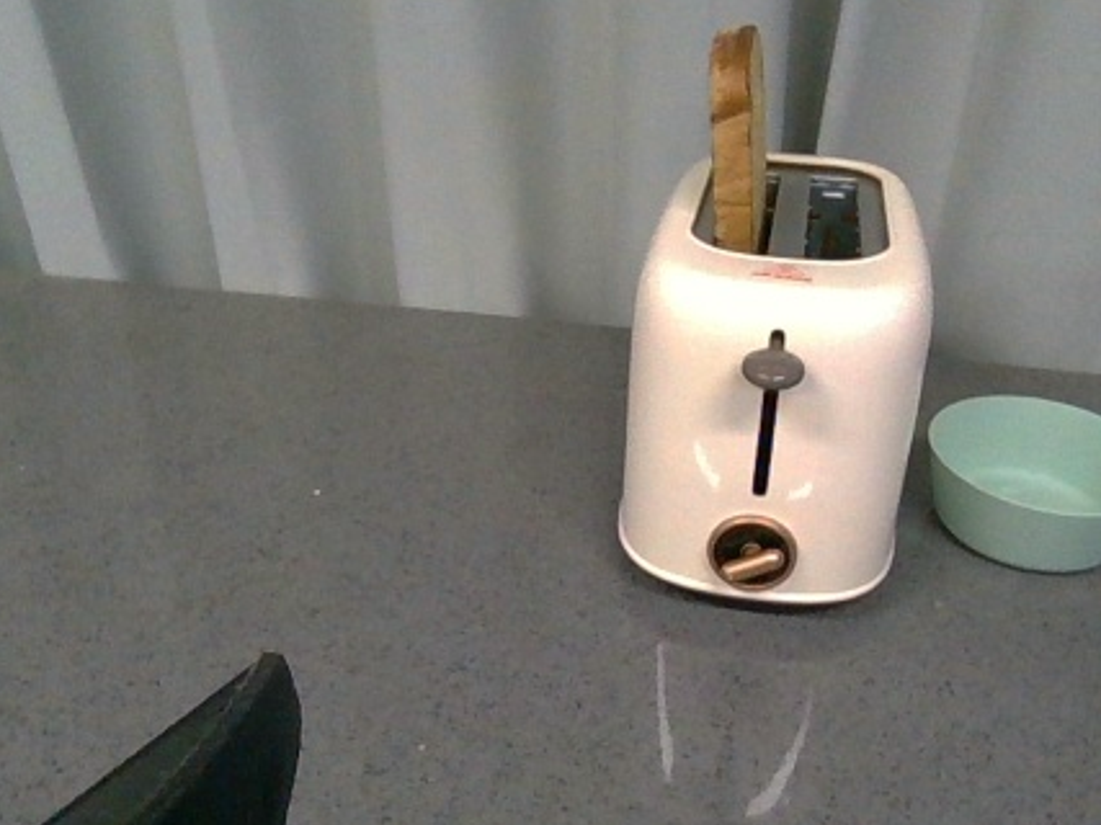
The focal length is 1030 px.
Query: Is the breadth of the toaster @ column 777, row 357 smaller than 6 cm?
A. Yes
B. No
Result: B.
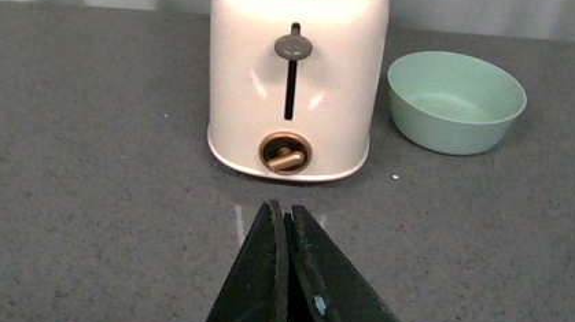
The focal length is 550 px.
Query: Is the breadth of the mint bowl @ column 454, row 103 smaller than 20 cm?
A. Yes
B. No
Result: A.
